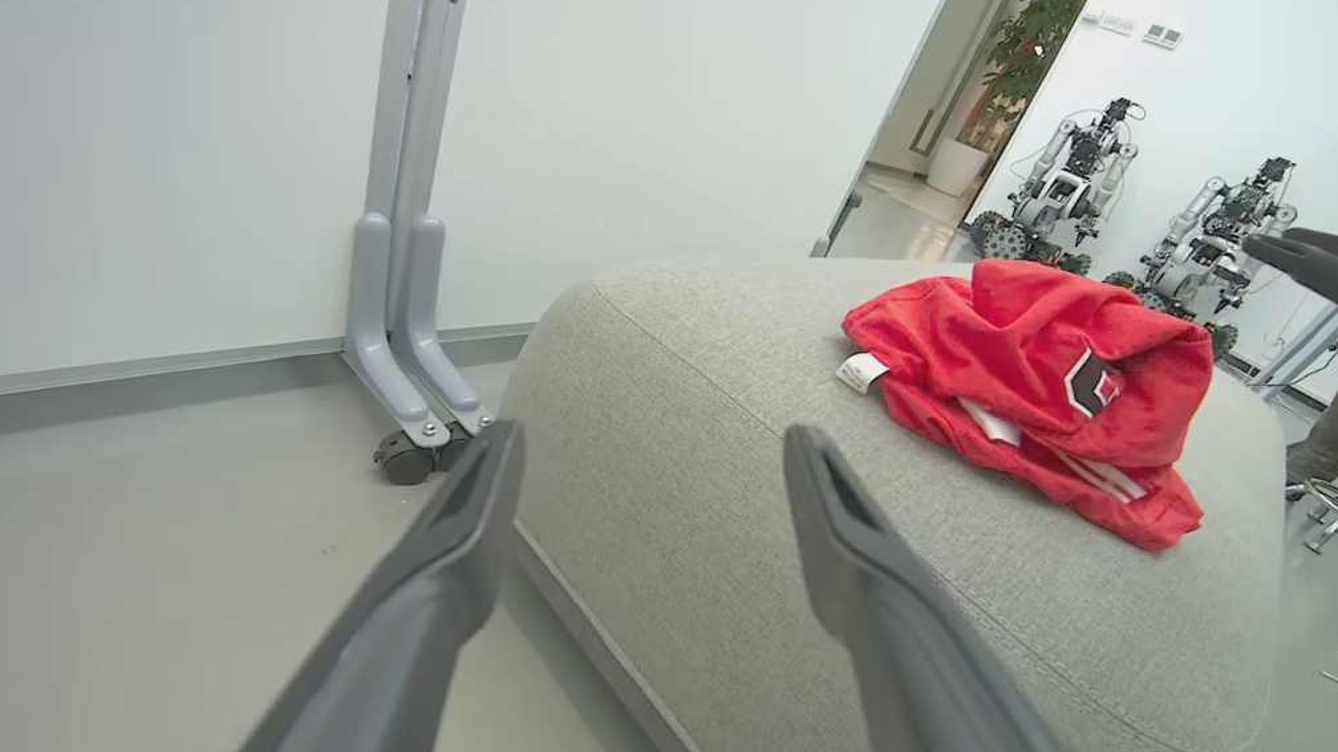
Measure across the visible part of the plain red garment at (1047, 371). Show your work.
Physical size ≈ 12.8 cm
Opposite edges: (998, 470), (1093, 281)
Size in pixels = sqrt((1093 - 998)^2 + (470 - 281)^2) = 212 px
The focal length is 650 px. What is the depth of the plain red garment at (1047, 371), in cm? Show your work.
Distance = focal length * physical size / size in pixels = 650 * 12.8 / 212 = 39.2 cm
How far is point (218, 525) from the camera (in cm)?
59.5
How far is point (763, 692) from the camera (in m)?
0.388
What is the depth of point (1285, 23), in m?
2.776
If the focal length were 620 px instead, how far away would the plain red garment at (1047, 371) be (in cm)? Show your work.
Distance = focal length * physical size / size in pixels = 620 * 12.8 / 212 = 37.4 cm
